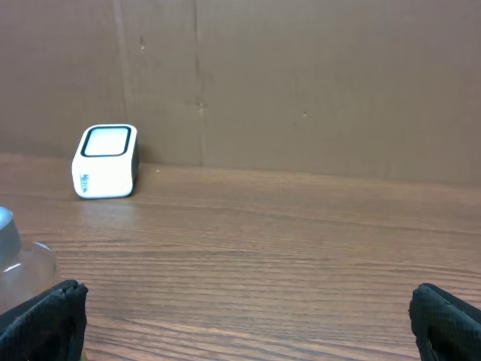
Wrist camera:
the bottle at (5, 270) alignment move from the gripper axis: Left 0.14 meters; down 0.05 meters.
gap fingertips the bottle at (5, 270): 0.16 meters.
